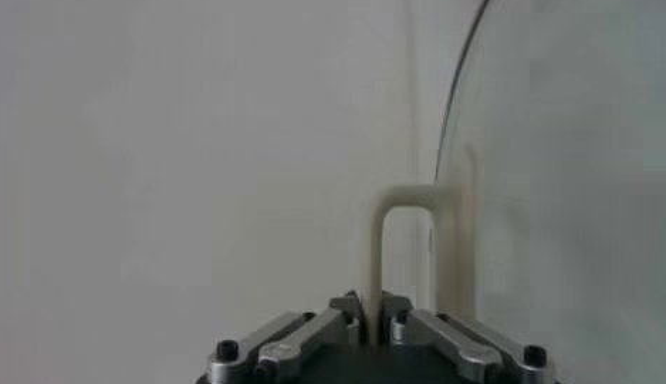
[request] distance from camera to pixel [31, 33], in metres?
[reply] 0.520 metres.
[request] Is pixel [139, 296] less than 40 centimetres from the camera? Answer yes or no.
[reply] No.
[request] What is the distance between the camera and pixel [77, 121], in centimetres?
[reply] 53.0 centimetres.
